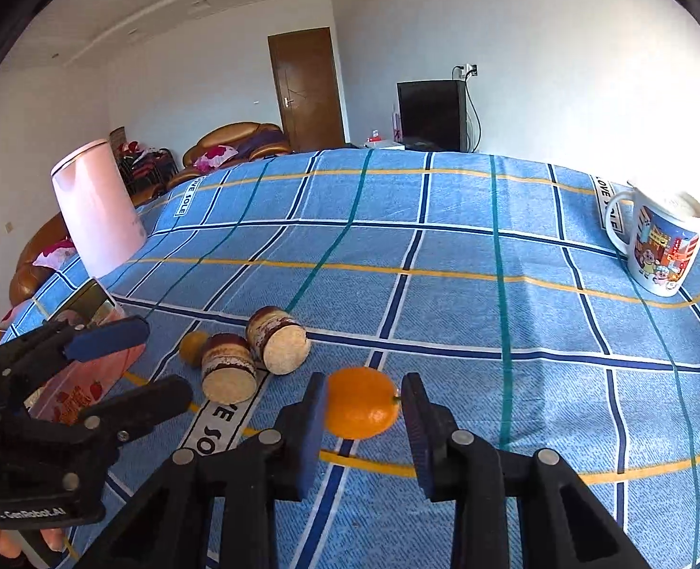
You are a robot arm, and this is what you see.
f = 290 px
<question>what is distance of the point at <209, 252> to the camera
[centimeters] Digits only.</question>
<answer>32.5</answer>
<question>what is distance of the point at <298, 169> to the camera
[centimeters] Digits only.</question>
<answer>37.5</answer>
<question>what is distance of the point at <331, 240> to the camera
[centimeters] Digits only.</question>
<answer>29.7</answer>
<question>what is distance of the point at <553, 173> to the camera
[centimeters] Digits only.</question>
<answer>26.8</answer>
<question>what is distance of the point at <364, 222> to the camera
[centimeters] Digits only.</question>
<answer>31.0</answer>
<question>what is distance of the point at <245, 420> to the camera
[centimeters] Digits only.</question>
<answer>14.7</answer>
